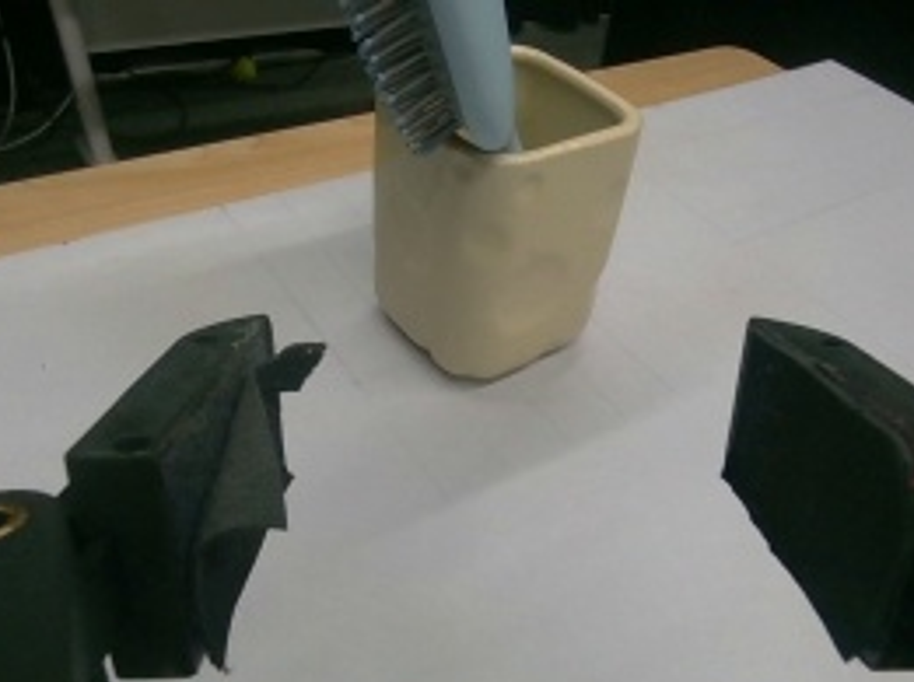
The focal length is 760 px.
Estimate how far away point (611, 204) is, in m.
0.292
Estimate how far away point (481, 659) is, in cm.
24.5
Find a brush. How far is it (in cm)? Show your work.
Position in the image: (428, 43)
Opposite edges: (372, 76), (513, 76)
Span in pixels = 513 - 372 = 141 px
True span ≈ 4.1 cm
Depth = focal length × true span / span in pixels = 760 × 4.1 / 141 = 22.1 cm
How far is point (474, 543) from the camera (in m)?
0.275
